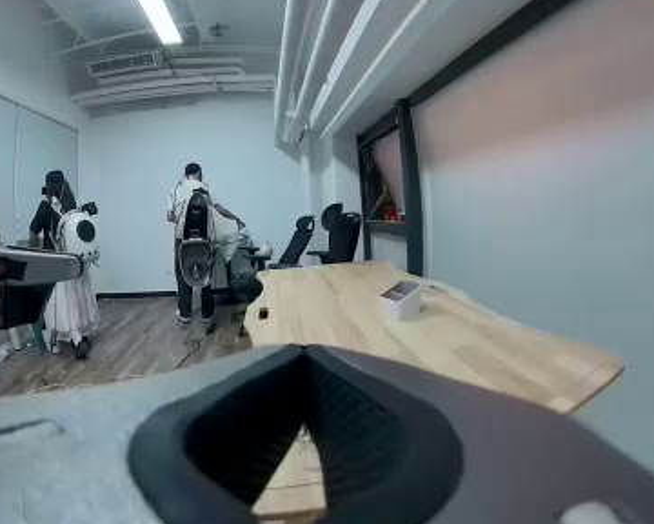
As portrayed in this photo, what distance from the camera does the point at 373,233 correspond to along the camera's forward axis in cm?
281.8

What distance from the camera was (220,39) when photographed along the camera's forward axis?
2542mm

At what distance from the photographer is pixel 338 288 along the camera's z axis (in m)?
1.227

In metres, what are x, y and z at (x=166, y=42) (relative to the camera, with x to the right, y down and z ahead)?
(-1.594, -2.115, 1.890)

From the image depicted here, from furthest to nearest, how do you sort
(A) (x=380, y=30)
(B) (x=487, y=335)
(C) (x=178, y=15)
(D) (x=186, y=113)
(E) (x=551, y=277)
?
(D) (x=186, y=113) > (C) (x=178, y=15) > (A) (x=380, y=30) > (E) (x=551, y=277) > (B) (x=487, y=335)

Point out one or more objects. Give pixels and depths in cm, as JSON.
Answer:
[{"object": "small white box", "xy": [404, 297], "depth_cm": 87.0}]

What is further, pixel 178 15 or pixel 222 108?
pixel 222 108

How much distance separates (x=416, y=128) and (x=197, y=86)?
2.868m

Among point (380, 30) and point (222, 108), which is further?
point (222, 108)

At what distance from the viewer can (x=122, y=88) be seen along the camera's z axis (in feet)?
8.021

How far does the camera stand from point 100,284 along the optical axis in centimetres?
318.8

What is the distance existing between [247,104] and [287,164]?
1035 millimetres

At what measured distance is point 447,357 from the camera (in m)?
0.612

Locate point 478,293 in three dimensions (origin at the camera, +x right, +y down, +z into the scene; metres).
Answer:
(0.822, 0.192, 1.420)

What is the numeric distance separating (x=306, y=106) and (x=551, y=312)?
229.7 centimetres

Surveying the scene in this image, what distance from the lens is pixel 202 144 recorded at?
322.3cm

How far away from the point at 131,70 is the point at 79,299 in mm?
2700

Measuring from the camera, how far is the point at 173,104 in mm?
3027
